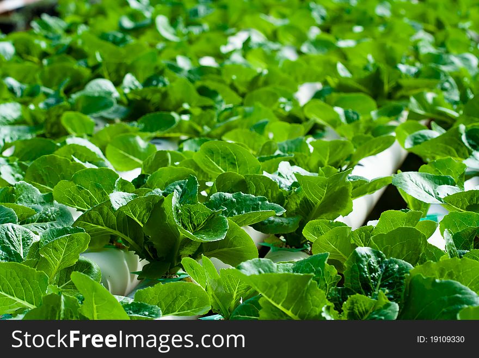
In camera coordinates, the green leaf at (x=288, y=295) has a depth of 109.5 centimeters.
